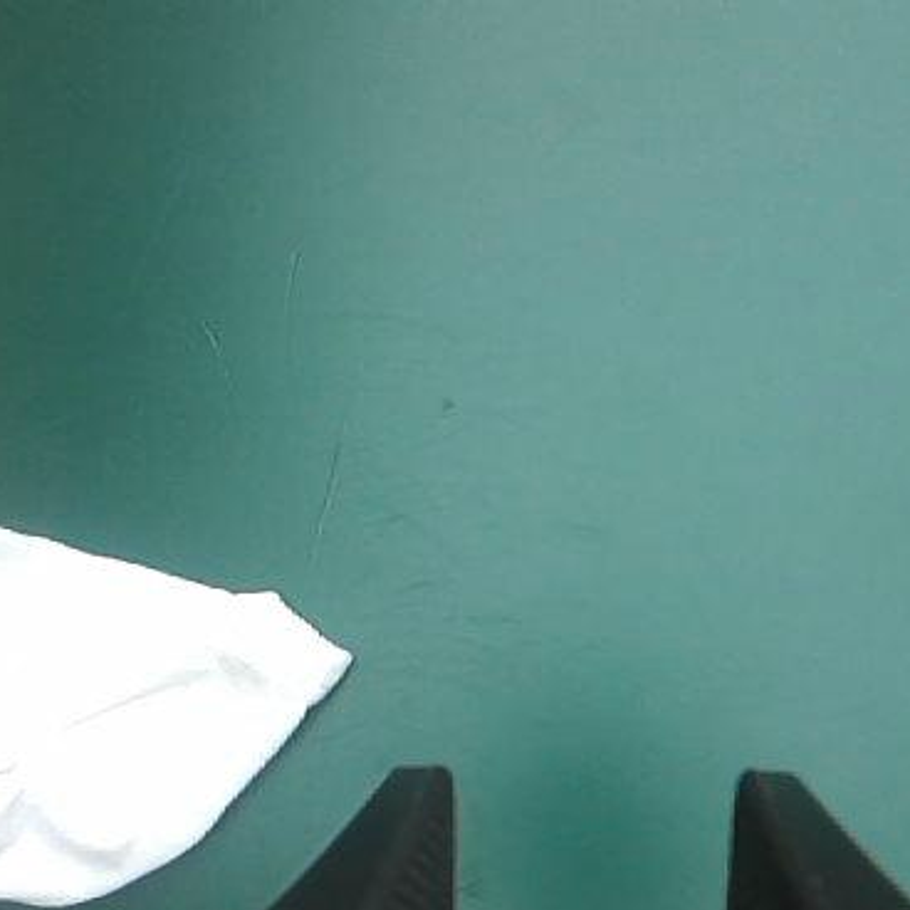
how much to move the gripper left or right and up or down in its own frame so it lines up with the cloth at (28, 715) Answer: Left: 0.157m; down: 0.097m
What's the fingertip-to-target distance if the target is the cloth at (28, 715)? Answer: Approximately 0.274m
